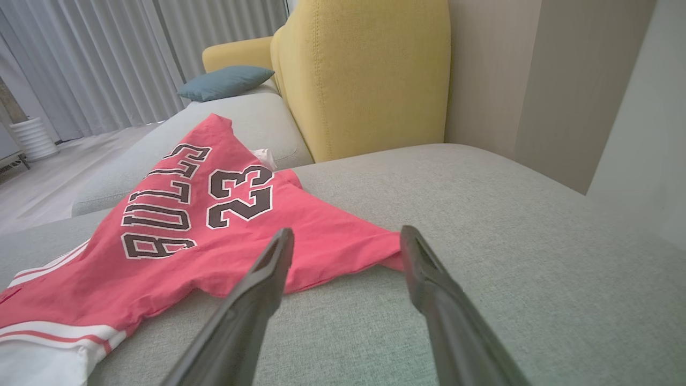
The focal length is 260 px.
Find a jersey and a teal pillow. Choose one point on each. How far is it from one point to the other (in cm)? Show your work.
Jersey: pixel (179, 240), depth ≈ 26.7 cm
Teal pillow: pixel (227, 82), depth ≈ 150.4 cm
Gap across the image ≈ 93.0 cm
Depth gap = 150.4 - 26.7 = 123.7 cm
Distance = √(gap across the image² + depth gap²) = √(93.0² + 123.7²) = 154.8 cm
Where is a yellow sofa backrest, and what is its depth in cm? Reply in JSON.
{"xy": [360, 50], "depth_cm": 48.5}
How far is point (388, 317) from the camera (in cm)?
18.8
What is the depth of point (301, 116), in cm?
73.7
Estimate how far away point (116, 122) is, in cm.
313.5
